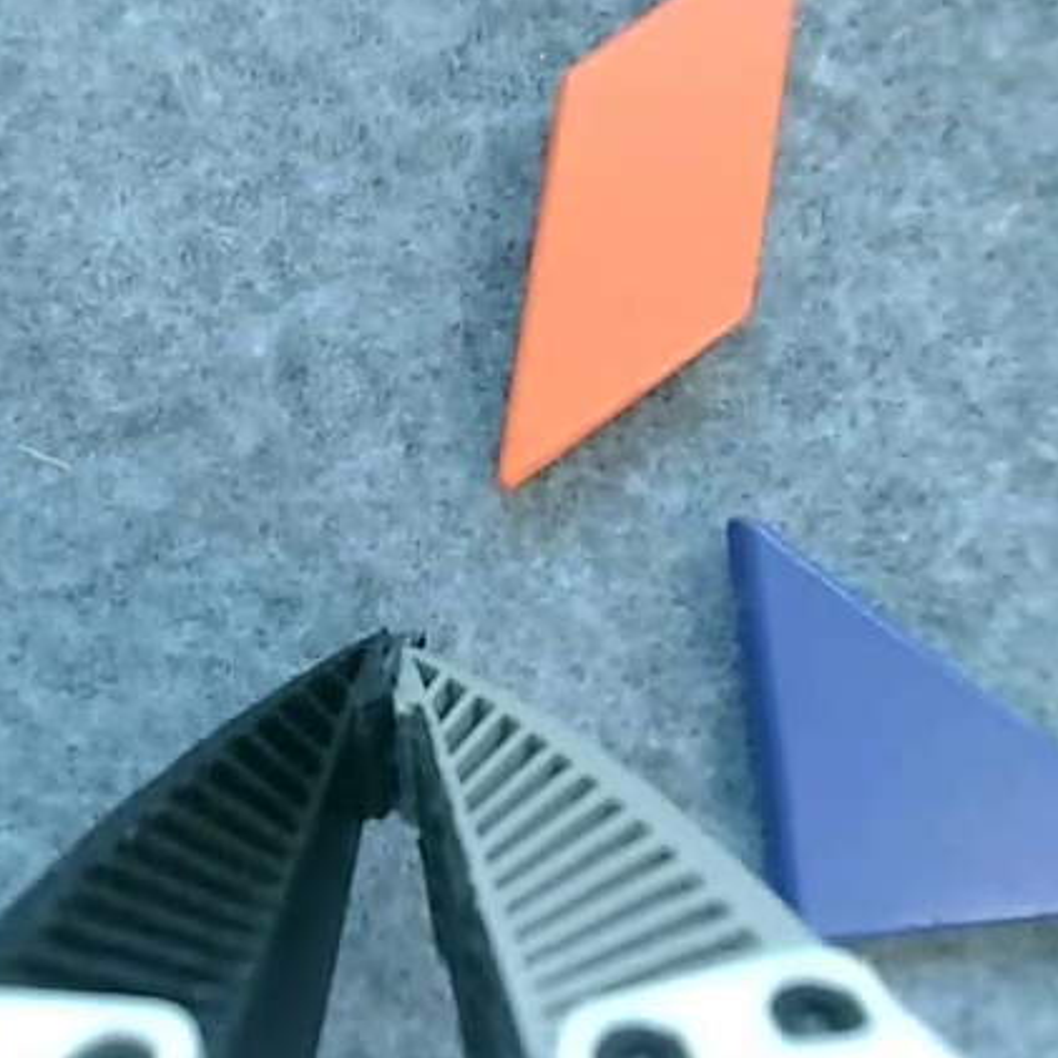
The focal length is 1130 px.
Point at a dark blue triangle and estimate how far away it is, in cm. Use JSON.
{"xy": [913, 775], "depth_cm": 12.1}
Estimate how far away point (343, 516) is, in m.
0.133
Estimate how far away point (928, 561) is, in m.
0.131
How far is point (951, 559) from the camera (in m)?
0.131
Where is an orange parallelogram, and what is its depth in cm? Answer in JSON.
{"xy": [657, 199], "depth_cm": 12.5}
